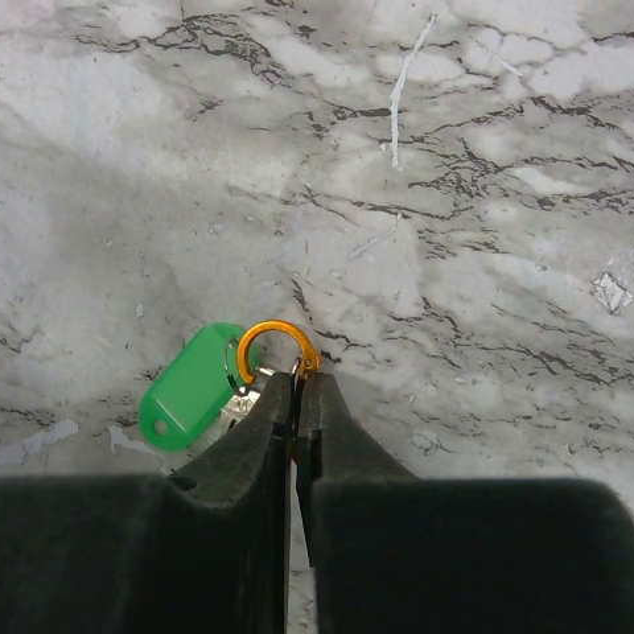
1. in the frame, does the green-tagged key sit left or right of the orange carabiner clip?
Left
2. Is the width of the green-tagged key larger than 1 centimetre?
Yes
